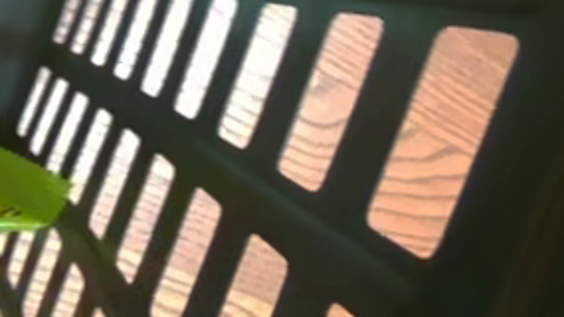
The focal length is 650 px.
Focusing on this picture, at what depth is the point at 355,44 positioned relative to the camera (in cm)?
34.3

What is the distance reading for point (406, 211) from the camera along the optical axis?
0.388 m

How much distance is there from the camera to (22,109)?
250 millimetres

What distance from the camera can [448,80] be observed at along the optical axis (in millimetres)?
379

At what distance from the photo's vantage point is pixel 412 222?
39.3 cm
